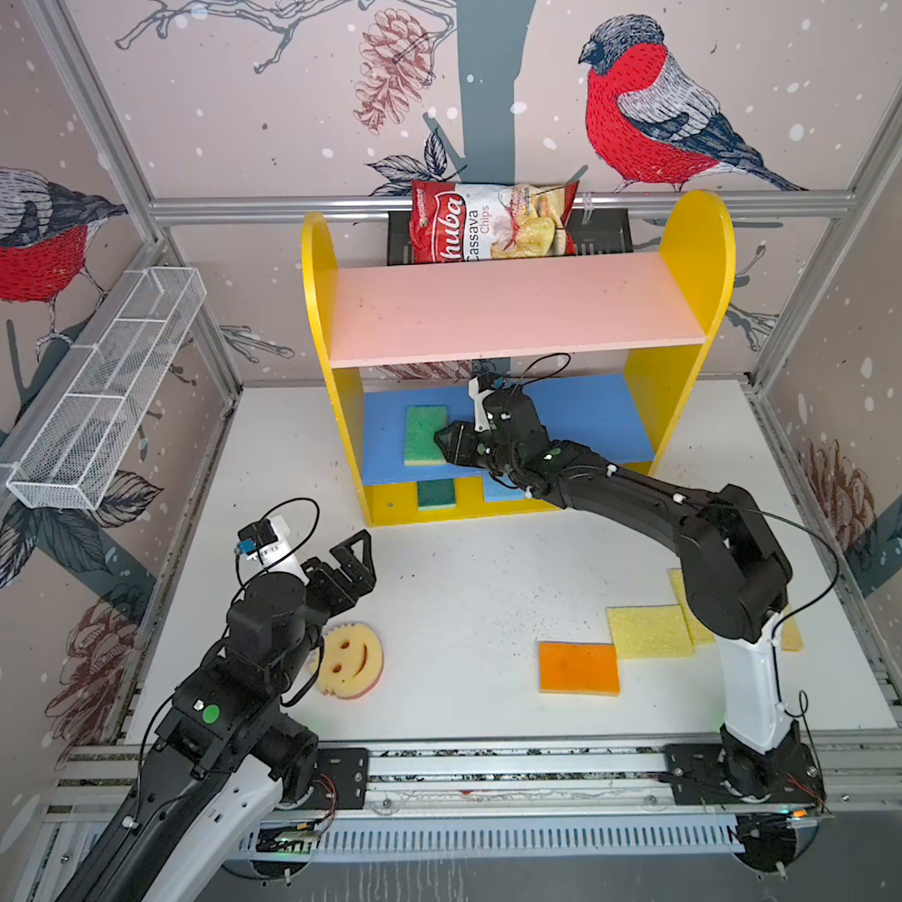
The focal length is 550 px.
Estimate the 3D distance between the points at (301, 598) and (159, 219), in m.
0.751
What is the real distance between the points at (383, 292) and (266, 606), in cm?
45.2
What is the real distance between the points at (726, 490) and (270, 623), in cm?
46.5
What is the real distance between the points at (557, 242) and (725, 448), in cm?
55.4
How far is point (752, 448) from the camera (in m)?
1.120
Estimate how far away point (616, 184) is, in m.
0.952
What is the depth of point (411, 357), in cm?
70.3
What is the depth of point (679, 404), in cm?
82.8
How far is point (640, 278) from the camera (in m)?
0.805
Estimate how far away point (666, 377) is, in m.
0.784
